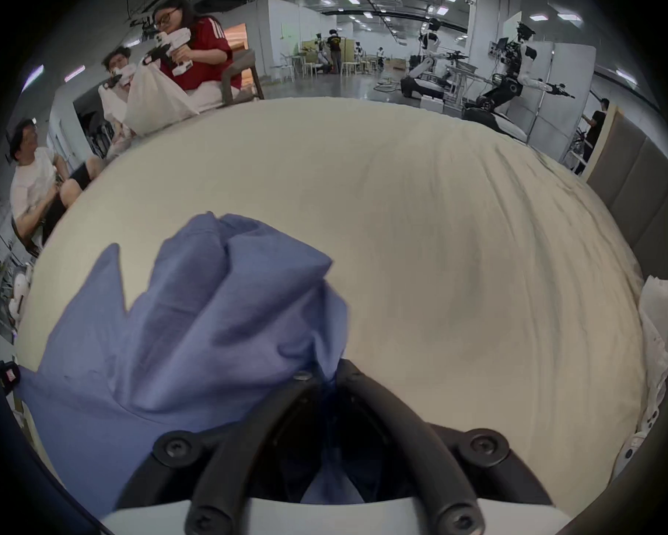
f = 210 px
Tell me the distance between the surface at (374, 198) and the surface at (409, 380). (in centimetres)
approx. 15.6 centimetres
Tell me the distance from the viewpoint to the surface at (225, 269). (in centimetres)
approx. 11.7 centimetres
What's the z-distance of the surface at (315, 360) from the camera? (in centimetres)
approx. 10.2 centimetres
